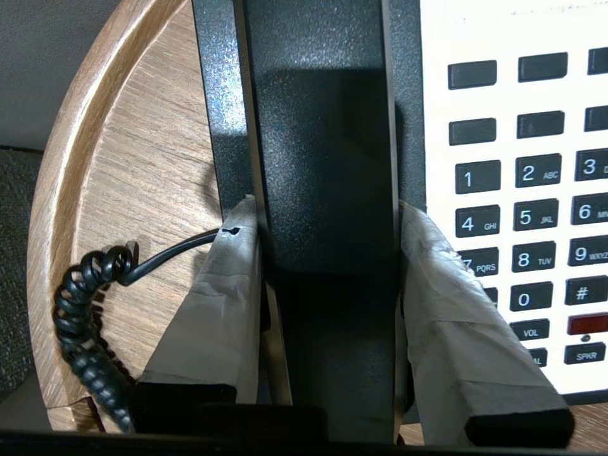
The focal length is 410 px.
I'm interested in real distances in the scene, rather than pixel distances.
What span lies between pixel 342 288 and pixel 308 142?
1.30 inches

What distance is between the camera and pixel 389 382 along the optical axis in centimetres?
9.7

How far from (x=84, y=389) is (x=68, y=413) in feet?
0.044

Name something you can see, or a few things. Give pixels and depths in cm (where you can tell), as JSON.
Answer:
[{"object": "keypad", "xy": [541, 215], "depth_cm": 14.7}, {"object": "phone handset", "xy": [326, 159]}]

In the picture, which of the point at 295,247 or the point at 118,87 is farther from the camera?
the point at 118,87

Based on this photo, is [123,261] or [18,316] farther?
[18,316]

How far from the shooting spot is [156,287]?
191mm

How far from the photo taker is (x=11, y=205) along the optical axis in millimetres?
475

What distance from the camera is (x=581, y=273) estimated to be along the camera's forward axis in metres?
0.151

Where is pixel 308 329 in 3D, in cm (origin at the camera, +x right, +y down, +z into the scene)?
(0.1, 2.3, 9.2)

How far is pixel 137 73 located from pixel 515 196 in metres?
0.163

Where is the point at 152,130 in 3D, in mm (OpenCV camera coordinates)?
(-69, -44, 186)

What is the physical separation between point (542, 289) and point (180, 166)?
0.513 ft

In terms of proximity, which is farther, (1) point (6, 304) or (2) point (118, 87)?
(1) point (6, 304)

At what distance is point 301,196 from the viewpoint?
0.294ft

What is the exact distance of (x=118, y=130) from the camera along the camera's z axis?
18.6cm

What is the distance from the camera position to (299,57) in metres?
0.080

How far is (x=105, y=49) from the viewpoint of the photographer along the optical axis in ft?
0.569
